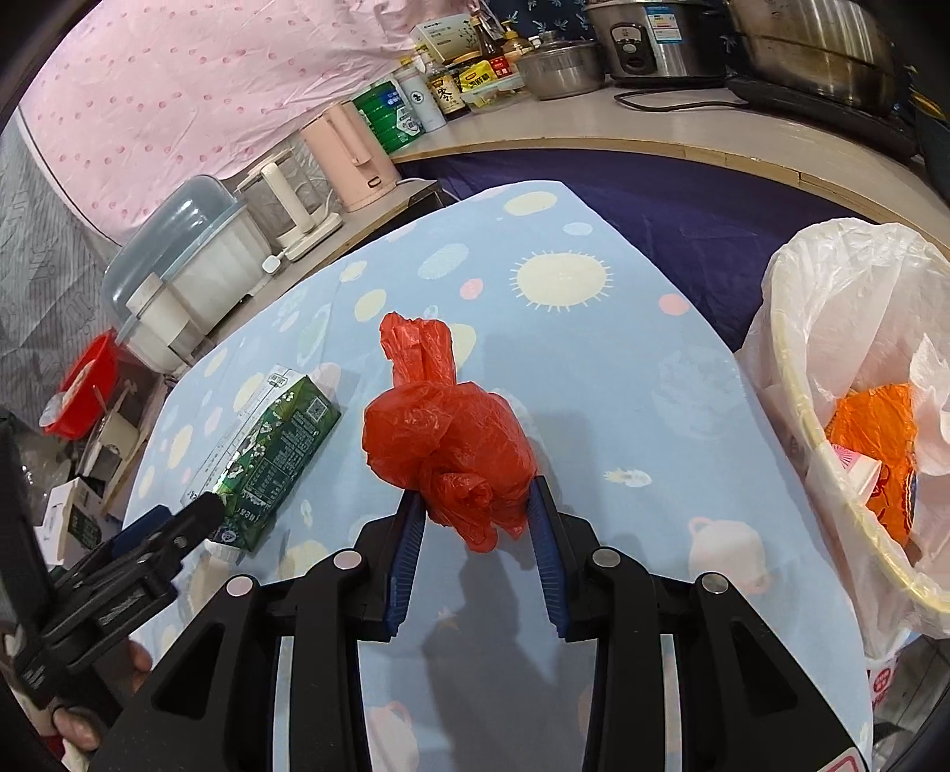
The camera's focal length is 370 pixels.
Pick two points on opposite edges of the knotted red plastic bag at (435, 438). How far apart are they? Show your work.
Real size ≈ 4.5 cm
Endpoints: (384, 479), (493, 393)
Size in pixels = √((493 - 384)² + (479 - 393)²) = 139 px
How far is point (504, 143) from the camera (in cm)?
42.2
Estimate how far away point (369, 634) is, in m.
0.062
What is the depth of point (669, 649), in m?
0.093
